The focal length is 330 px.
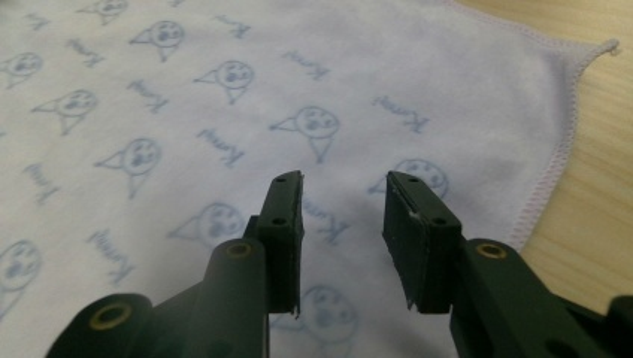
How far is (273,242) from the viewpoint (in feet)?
0.240

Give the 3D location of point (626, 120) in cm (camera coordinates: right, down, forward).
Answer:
(14.7, -2.8, 15.3)

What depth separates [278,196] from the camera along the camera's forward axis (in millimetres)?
83

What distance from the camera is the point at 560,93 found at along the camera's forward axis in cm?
16.0

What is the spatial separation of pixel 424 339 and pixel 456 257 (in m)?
0.037

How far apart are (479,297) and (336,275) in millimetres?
48

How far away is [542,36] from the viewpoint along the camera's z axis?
0.177 meters

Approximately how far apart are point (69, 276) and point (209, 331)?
8.5 centimetres

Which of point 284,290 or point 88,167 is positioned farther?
point 88,167

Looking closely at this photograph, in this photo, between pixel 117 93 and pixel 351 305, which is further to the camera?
pixel 117 93

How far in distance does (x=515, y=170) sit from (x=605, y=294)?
5.6 centimetres

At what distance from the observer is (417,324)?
0.093 meters

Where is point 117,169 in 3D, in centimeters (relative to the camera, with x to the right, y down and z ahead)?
(-8.2, -0.4, 13.3)

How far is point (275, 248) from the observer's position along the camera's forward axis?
7.3cm

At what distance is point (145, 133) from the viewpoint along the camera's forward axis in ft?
0.473

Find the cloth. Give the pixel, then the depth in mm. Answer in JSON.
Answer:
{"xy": [185, 96], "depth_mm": 159}

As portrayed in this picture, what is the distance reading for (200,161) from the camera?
0.432 ft

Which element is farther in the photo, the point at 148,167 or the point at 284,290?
the point at 148,167
